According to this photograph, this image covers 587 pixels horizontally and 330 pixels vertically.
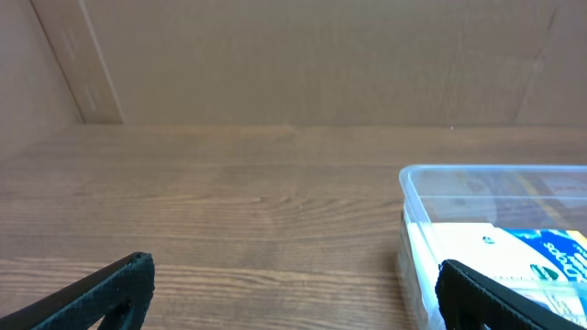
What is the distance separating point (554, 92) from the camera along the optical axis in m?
0.549

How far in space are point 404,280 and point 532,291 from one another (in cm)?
9.9

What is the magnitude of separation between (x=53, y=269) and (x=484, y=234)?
434 mm

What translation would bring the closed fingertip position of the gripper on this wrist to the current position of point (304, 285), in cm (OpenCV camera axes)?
(1.1, 8.1, 18.9)

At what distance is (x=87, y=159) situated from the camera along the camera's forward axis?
1.696 feet

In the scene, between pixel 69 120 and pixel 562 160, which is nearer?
pixel 562 160

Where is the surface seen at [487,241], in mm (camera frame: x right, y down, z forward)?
(178, 70, 273)

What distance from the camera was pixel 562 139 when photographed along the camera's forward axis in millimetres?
529

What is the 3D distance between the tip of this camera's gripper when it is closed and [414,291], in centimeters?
21.2

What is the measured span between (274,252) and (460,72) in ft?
1.561

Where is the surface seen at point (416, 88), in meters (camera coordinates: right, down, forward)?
(0.232, -0.147, 0.563)

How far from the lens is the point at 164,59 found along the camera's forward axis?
56.9cm

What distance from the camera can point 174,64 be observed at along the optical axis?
57.3 cm

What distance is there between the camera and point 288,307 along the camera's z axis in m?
0.265

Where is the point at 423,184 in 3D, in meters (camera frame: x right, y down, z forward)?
(0.121, 0.018, 0.279)

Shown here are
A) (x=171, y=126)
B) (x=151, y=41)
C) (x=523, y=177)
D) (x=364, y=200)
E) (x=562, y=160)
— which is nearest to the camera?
(x=523, y=177)

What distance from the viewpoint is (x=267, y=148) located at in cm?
53.3

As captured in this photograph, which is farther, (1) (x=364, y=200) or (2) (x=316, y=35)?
(2) (x=316, y=35)

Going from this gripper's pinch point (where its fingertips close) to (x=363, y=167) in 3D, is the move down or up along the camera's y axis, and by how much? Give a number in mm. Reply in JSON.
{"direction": "up", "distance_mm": 31}

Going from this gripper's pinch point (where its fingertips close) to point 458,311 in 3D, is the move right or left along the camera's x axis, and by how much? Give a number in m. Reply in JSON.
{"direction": "right", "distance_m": 0.048}

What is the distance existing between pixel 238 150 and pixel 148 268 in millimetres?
444

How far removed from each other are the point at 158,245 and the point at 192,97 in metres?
0.360

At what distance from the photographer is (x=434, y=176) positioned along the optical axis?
274 mm

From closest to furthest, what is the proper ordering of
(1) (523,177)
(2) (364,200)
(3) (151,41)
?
(1) (523,177) → (2) (364,200) → (3) (151,41)

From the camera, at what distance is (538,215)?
295 mm

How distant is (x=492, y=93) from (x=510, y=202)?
0.360 meters

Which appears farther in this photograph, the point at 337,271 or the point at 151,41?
the point at 151,41
